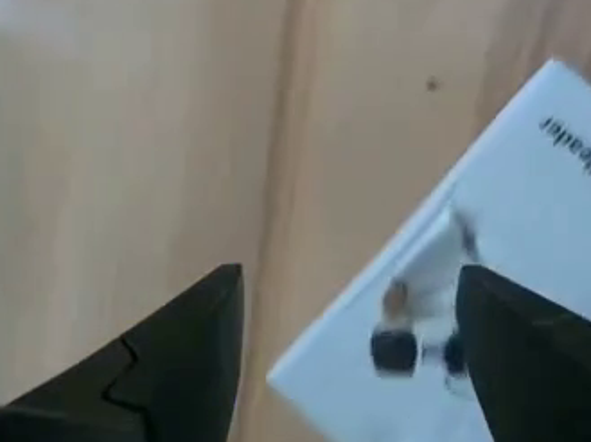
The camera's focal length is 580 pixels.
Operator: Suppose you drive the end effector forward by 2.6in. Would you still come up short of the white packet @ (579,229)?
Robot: no
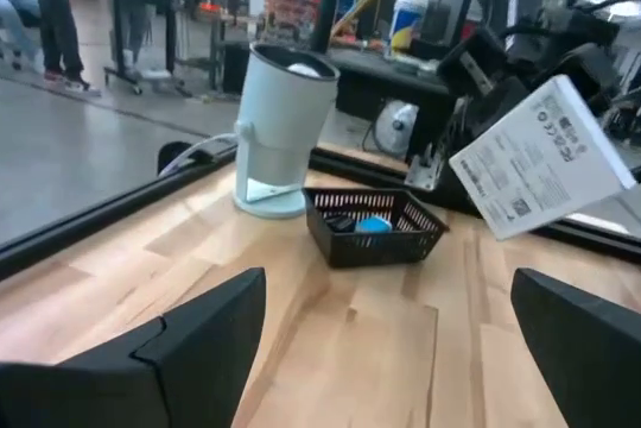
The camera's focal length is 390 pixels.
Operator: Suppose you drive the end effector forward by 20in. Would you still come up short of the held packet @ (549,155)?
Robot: no
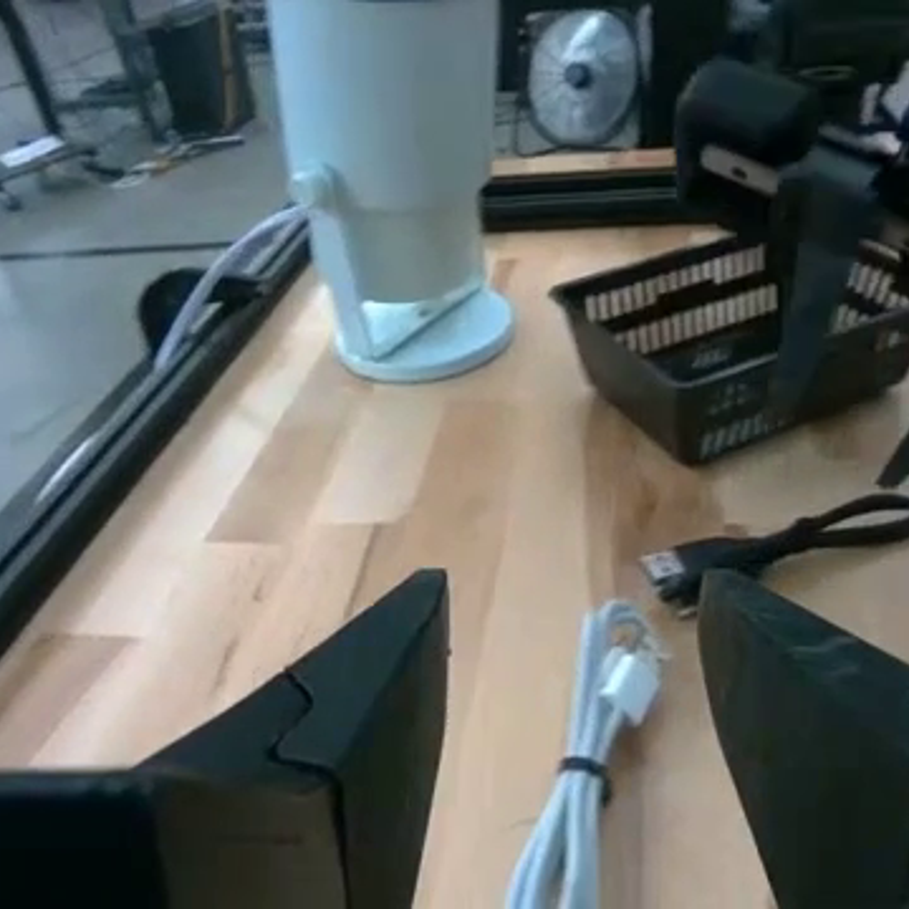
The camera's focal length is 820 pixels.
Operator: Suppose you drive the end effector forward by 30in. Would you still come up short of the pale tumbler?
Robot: no
